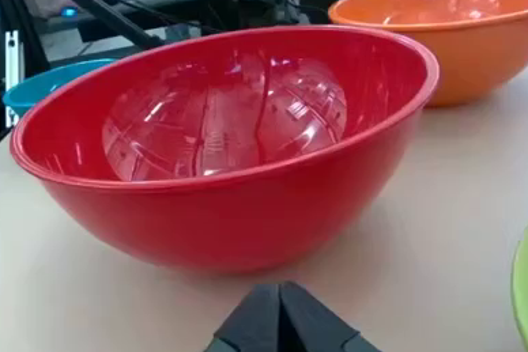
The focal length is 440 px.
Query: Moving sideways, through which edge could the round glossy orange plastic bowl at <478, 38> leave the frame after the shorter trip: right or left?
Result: right
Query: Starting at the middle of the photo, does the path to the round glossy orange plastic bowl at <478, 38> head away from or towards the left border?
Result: away from
